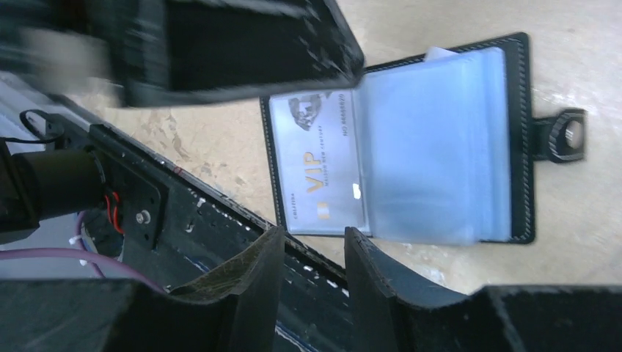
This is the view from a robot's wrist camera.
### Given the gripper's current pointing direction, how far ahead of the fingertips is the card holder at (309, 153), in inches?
2.8 in or so.

